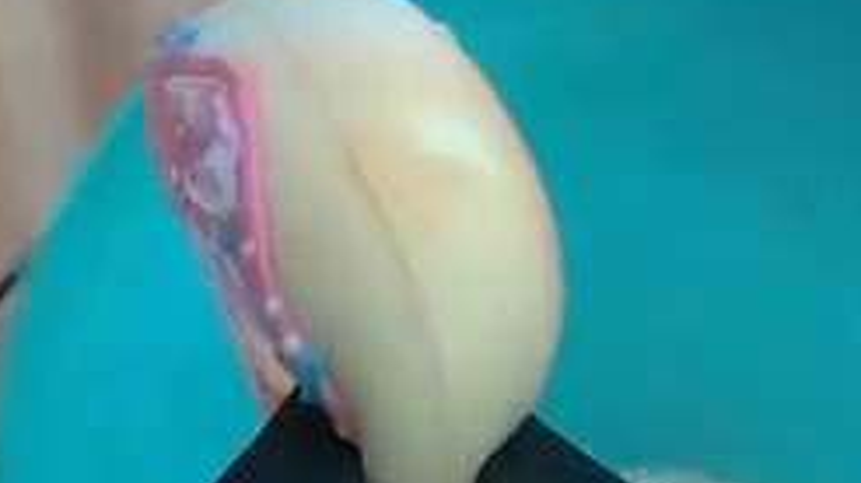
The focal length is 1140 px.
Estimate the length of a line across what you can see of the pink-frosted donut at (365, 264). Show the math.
Real size ≈ 2.6 cm
Edge pixels: (265, 398), (561, 291)
Apparent size = sqrt((561 - 265)^2 + (398 - 291)^2) = 315 px
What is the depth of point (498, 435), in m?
0.087
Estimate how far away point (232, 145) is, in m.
0.092
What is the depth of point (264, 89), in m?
0.091
